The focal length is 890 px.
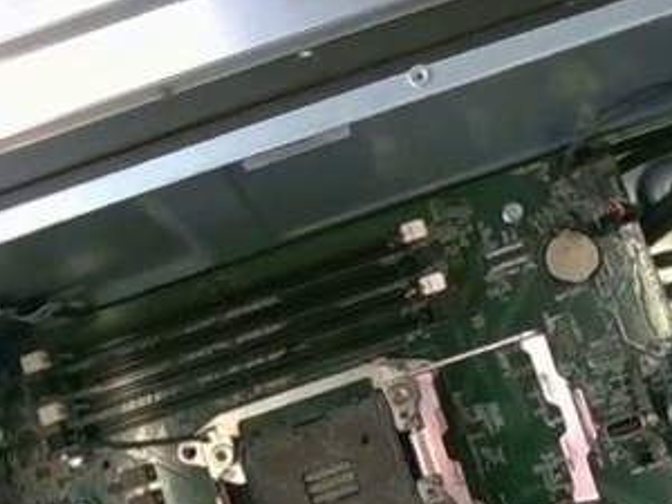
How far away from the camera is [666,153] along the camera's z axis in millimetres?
359

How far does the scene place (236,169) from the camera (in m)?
0.241

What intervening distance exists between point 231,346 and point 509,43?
0.178 meters

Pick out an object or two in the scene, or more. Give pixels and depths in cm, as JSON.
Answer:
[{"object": "cpu cover", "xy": [563, 417], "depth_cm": 32.8}]

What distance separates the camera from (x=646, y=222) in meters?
0.348

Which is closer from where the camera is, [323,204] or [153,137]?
[153,137]

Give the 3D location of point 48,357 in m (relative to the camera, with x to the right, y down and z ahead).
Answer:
(-0.105, 0.039, 0.324)

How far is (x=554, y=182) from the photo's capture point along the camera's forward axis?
13.51 inches

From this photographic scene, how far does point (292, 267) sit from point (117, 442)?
0.093 metres

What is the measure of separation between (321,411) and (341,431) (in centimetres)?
1.1

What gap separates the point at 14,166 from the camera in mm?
196

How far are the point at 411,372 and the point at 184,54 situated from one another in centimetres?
16.5

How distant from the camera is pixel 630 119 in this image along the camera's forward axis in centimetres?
33.5

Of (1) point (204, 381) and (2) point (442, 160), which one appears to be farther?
(1) point (204, 381)

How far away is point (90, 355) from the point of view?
33.7 centimetres

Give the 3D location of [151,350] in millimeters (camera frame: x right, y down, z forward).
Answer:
(-70, 38, 337)

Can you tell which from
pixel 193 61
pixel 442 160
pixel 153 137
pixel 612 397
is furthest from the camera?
pixel 193 61

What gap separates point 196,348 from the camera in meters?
0.337
